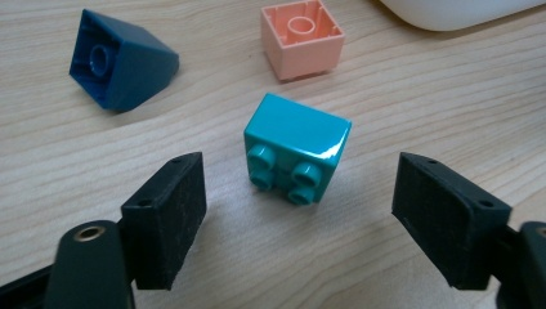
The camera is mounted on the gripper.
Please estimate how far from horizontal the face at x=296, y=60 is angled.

89 degrees

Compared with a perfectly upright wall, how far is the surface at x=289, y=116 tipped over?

89 degrees

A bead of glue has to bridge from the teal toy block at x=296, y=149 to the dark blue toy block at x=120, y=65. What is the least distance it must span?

5.9cm

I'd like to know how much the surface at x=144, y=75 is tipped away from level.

89 degrees

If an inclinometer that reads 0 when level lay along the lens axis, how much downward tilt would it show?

60 degrees

